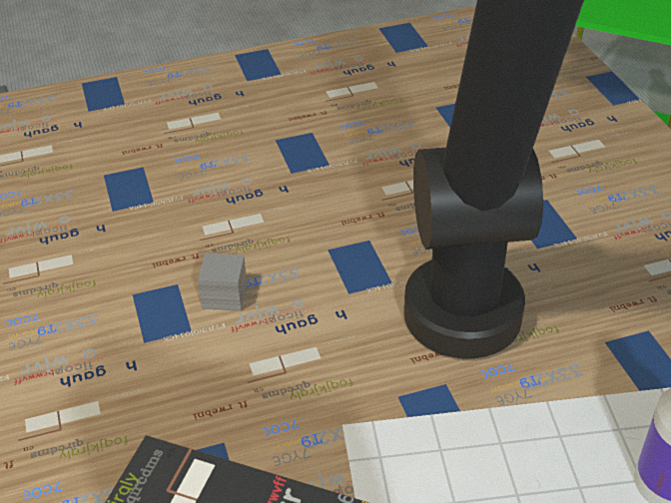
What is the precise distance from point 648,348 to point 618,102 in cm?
40.5

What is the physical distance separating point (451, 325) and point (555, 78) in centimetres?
28.0

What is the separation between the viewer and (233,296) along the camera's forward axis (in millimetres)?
927

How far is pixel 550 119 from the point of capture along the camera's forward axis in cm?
116.9

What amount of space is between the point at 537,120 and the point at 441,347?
264 millimetres

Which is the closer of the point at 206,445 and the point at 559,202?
the point at 206,445

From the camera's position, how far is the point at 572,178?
1.085 m

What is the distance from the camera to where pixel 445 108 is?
3.903ft

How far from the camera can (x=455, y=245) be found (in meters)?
0.819

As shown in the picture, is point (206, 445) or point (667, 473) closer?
point (667, 473)

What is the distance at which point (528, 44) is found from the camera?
0.615m

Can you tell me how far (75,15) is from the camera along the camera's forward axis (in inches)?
102.58

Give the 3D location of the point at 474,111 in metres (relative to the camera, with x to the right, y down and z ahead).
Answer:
(0.099, -0.099, 0.692)

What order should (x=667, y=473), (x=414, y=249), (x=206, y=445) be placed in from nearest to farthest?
(x=667, y=473) < (x=206, y=445) < (x=414, y=249)

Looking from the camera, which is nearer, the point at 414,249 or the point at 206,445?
the point at 206,445

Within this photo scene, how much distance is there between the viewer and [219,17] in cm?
258.3

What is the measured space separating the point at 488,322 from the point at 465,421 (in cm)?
9.5

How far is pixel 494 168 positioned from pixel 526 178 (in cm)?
6.5

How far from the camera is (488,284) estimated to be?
0.861 metres

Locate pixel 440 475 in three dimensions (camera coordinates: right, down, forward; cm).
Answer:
(8.6, 18.4, 79.8)

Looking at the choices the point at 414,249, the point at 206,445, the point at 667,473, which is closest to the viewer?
the point at 667,473

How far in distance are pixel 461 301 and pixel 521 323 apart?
0.079m

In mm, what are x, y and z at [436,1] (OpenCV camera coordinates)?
(273, -674, 2625)
